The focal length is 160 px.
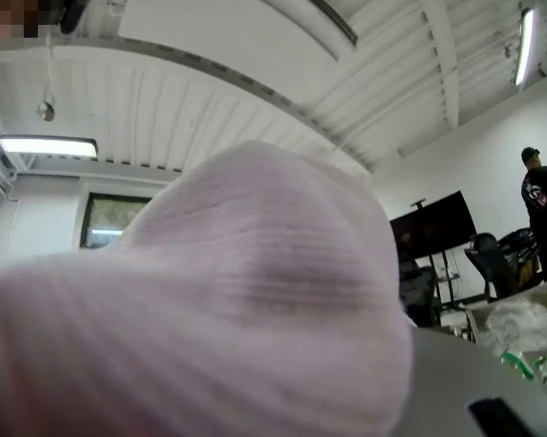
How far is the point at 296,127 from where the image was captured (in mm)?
1652

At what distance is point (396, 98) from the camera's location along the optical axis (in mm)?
1469

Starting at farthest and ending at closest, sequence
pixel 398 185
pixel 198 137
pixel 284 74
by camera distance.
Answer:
pixel 398 185, pixel 198 137, pixel 284 74

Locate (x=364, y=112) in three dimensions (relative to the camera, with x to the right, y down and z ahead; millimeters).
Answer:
(1160, -1364, 1706)

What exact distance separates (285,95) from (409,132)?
7.621 ft

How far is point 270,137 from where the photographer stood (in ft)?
6.360

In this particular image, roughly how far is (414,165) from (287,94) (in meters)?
2.643

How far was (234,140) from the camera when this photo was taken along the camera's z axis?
6.200ft

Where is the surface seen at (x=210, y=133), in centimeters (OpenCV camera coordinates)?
(-73.4, -99.3, 170.0)

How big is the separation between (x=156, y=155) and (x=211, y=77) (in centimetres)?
134.3

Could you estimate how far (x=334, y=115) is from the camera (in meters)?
1.743

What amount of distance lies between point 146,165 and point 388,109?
3.350 m

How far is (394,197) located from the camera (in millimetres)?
2550

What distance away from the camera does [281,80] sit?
3.373 ft

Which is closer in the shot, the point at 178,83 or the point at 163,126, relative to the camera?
the point at 178,83

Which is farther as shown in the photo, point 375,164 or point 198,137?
point 375,164

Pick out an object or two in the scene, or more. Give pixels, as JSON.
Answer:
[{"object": "pink garment", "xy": [217, 322]}]

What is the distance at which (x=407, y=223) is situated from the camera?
2.073 m
